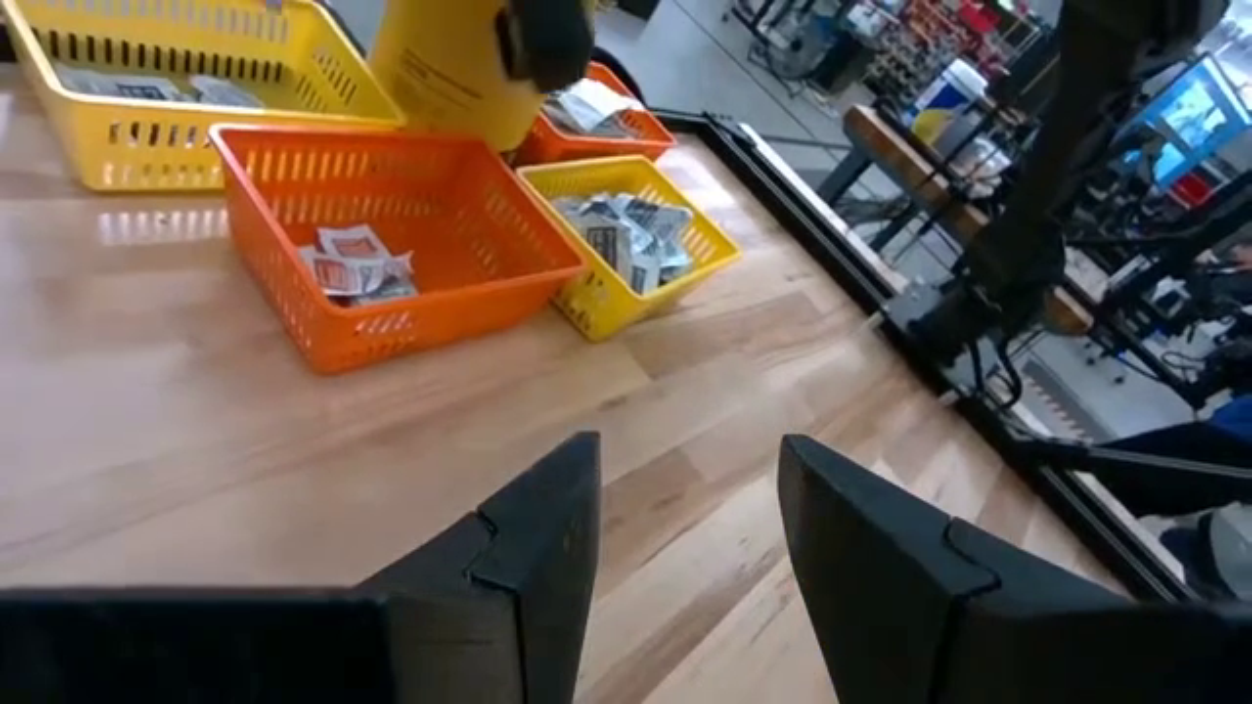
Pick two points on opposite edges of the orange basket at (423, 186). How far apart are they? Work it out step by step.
True size: about 14.9 cm
Edges: (243, 258), (521, 184)
Size in the image = sqrt((521 - 243)^2 + (258 - 184)^2) = 288 px
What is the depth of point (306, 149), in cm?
30.1
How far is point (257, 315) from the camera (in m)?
0.28
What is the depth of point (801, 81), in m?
5.15
